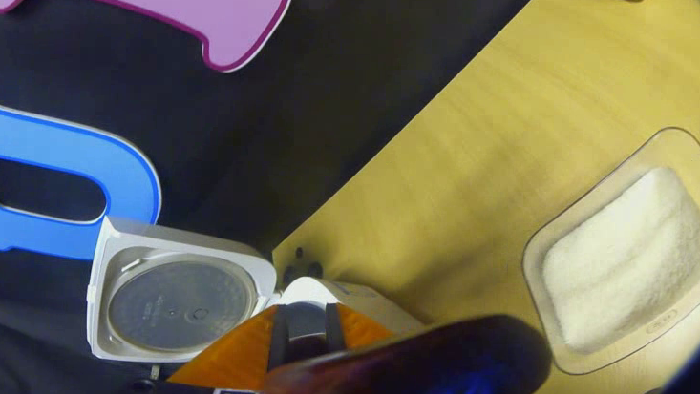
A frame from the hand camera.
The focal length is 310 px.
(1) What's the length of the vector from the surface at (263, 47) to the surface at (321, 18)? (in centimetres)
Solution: 7.0 centimetres
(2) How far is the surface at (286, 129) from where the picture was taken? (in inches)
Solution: 14.5 inches
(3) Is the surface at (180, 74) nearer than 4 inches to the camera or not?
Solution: nope
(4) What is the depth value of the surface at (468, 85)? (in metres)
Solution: 0.469 metres
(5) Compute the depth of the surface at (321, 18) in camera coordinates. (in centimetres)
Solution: 25.9 centimetres
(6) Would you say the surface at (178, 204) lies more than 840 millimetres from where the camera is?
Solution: nope
